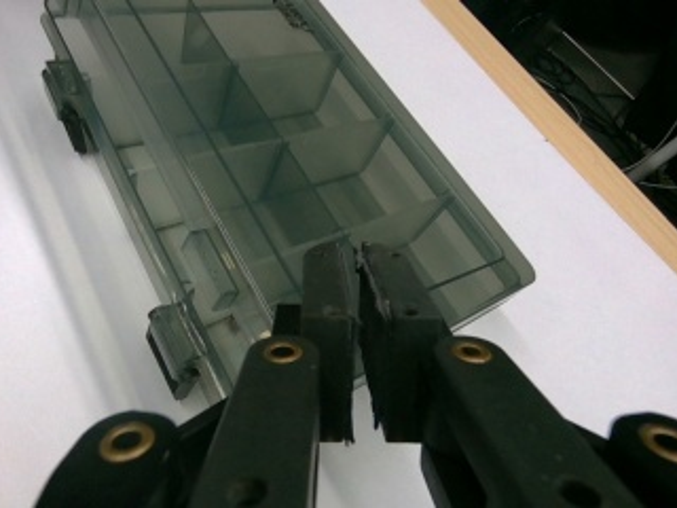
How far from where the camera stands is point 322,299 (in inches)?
3.22

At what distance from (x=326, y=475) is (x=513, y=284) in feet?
0.353

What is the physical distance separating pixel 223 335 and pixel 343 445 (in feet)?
0.240

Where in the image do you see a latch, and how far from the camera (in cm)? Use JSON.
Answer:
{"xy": [172, 350], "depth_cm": 14.2}

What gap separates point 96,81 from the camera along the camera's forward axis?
6.81 inches

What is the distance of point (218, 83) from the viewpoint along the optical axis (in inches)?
8.18

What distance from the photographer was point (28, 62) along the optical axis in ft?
0.703

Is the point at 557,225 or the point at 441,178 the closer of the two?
the point at 441,178

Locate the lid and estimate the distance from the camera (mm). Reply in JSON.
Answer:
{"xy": [269, 138], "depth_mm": 198}

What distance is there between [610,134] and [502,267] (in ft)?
6.240

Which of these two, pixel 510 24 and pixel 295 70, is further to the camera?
pixel 510 24

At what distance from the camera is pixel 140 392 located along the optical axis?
15.8cm

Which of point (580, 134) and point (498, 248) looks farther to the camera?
point (580, 134)

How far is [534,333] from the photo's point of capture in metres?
0.243

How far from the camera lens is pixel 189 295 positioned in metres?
0.140

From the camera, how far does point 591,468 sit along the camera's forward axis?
0.050m

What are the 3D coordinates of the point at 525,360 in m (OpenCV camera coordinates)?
(0.092, 0.053, 0.232)

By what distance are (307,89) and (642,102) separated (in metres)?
1.928

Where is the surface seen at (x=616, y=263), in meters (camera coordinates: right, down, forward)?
(0.176, 0.006, 0.300)
